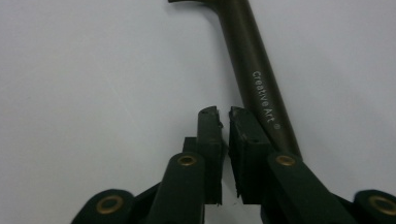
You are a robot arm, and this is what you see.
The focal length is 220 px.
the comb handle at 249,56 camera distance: 10.9 cm
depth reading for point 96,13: 13.9 cm
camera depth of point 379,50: 12.6 cm
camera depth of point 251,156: 7.0 cm
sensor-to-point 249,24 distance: 11.6 cm
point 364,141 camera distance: 11.3 cm
